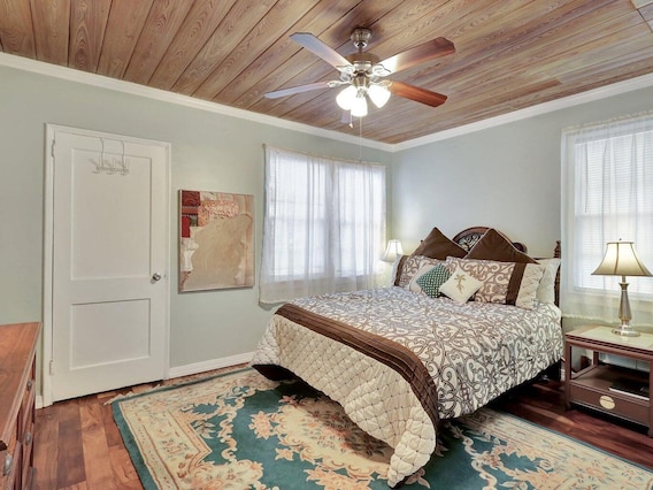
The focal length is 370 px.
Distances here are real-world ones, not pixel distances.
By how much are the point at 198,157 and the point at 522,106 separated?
10.2ft

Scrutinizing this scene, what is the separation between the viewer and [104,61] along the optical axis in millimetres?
2633

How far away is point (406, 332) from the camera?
7.12 feet

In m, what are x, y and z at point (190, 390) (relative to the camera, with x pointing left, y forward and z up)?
(1.11, 2.97, -1.18)

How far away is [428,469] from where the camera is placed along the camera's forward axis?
6.40ft

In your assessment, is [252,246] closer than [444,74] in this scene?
No

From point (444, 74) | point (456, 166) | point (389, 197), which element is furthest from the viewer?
point (389, 197)

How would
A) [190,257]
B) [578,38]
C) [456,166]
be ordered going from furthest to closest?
[456,166] → [190,257] → [578,38]

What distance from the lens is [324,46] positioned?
182 centimetres

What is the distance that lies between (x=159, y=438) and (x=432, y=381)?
1686mm

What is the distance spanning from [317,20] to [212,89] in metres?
1.39

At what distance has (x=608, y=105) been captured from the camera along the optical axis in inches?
119

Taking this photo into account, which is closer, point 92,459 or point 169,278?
point 92,459

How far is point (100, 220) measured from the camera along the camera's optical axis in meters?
2.91

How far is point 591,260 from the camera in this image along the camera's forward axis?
3.08 metres

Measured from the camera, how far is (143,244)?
3.10m

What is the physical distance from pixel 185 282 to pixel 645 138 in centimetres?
392

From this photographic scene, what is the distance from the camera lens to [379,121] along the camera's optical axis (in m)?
3.95

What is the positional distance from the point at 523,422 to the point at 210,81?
3.42 meters

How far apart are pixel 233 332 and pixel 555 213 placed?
326 centimetres

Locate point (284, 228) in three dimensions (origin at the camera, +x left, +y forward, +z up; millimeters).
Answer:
(451, 3924, 179)

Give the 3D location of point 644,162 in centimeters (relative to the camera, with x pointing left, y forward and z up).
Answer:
(-242, 279, 63)

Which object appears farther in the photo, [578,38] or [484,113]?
[484,113]
